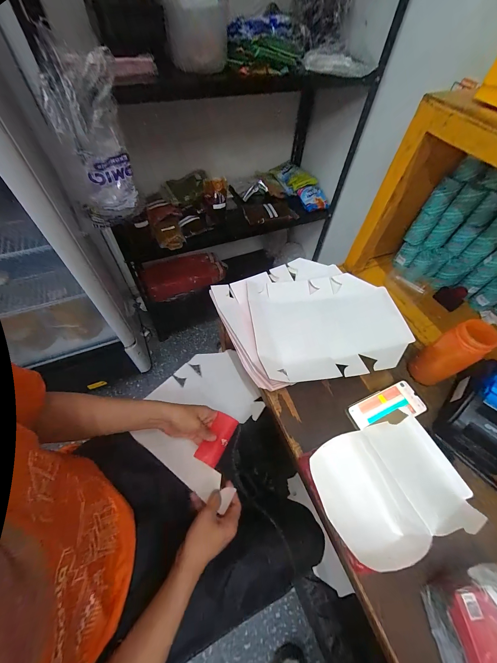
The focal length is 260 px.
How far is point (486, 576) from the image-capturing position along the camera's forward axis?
0.363 m

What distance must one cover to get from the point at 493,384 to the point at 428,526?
292 millimetres

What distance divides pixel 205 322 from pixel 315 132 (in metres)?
1.167

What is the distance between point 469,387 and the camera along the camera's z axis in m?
0.515

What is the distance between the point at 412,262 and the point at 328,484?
632 mm

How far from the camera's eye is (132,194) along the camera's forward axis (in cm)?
75.9

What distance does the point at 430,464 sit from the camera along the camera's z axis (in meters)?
0.460

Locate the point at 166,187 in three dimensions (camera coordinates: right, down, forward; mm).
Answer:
(-395, -689, 1232)

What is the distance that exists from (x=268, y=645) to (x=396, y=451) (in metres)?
0.973

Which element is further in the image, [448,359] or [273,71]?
[273,71]

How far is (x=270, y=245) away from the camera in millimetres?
1783

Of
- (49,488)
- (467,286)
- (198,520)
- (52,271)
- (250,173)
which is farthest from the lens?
(250,173)

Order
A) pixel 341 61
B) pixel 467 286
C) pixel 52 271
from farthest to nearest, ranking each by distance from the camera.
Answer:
1. pixel 52 271
2. pixel 341 61
3. pixel 467 286

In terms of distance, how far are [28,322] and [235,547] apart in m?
1.016

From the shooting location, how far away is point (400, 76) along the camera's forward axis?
871 mm

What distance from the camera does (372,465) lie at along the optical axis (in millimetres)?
439

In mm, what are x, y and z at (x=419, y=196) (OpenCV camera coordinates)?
(409, -325, 615)

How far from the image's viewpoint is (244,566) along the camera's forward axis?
47.7 cm

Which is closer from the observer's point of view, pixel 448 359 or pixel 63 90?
pixel 448 359

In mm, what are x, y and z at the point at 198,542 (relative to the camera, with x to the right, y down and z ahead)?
(-82, 345, 420)

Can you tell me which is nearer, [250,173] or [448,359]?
[448,359]

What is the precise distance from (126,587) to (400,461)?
48.4 cm

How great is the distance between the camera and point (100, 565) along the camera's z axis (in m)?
0.358
